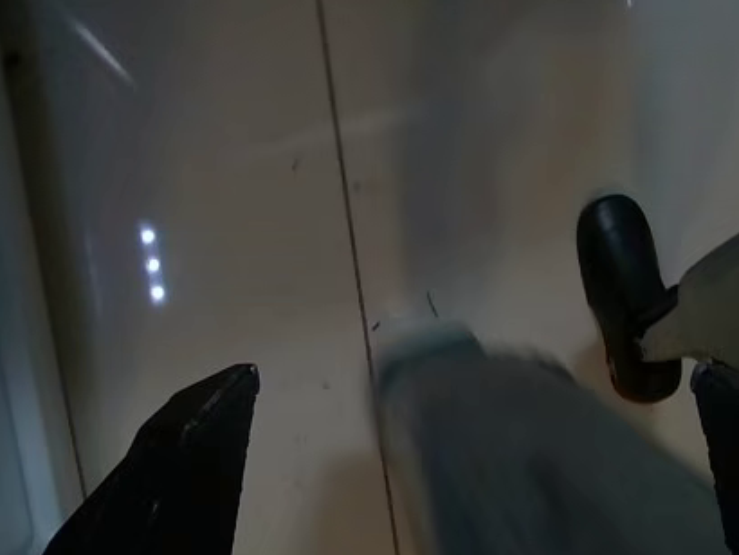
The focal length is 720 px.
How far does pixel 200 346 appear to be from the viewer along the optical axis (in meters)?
0.602

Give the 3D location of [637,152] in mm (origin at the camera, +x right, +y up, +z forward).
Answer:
(236, 110, 624)

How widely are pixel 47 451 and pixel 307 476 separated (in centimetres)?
20.5

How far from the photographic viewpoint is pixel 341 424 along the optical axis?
0.622 metres

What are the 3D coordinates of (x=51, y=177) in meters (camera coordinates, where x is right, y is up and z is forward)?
(-0.240, 0.075, 0.567)

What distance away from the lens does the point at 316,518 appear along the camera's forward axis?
62.2 cm

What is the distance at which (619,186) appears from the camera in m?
0.625

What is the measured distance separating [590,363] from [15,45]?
1.729ft

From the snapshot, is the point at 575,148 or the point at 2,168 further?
the point at 575,148

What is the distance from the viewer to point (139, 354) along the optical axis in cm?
59.1

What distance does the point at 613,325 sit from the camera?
600 millimetres

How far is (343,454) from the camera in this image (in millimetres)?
623

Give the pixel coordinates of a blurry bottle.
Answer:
[568, 539]

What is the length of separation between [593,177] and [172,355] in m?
0.388

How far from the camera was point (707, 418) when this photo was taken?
0.334 feet

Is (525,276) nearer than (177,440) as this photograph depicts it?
No

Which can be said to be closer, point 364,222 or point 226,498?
point 226,498

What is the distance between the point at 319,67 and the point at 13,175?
244 mm
